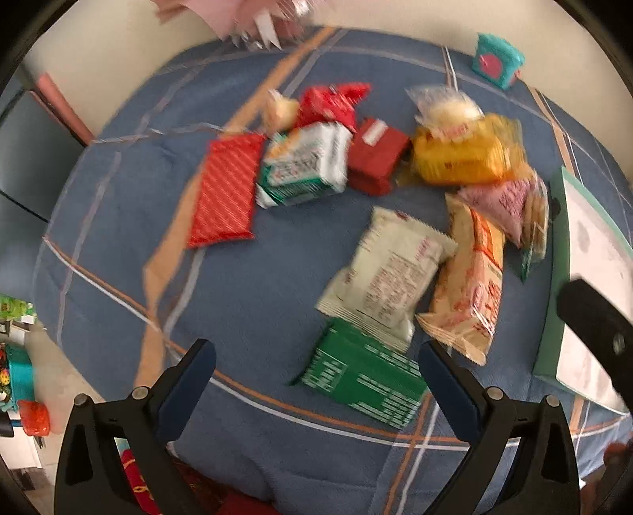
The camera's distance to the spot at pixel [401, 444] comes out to 11.5 centimeters.
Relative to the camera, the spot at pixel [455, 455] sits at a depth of 10.8 centimeters.
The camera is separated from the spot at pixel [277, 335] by 13.7 centimeters.
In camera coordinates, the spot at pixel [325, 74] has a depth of 20.2 centimeters.
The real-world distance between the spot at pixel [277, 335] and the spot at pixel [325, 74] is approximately 26.4 centimeters.
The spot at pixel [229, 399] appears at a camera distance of 12.5 centimeters.
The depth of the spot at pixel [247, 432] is 11.9 centimeters.
